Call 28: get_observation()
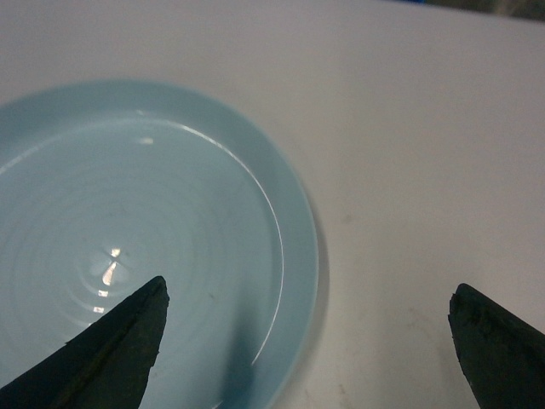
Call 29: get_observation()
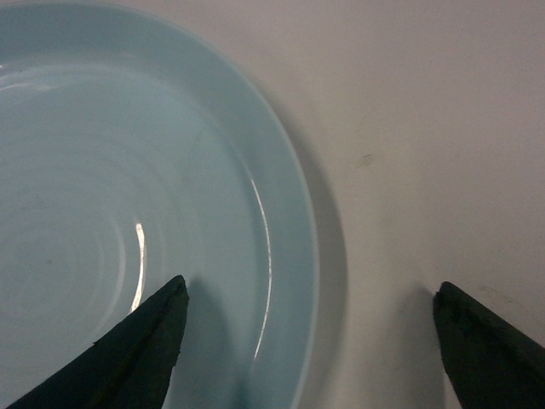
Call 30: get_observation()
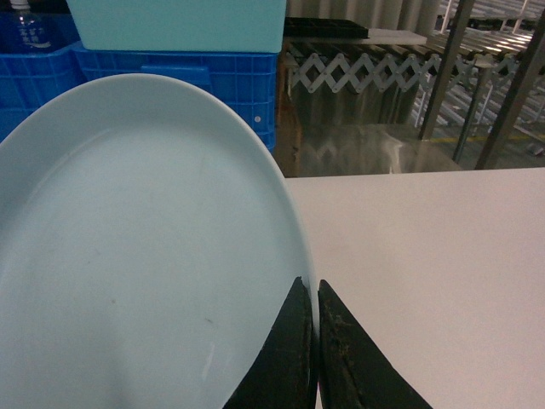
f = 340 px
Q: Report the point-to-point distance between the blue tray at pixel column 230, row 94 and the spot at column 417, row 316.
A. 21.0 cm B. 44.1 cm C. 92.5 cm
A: B.
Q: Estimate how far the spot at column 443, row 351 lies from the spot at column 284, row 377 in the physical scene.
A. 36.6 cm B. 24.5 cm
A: A.
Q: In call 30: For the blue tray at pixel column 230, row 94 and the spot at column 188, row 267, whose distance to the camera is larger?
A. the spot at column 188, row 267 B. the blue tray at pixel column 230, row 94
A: B.
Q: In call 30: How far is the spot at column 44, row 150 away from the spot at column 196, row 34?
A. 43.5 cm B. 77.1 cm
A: A.
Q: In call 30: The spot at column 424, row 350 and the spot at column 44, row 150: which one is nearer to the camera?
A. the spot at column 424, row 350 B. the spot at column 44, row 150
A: B.
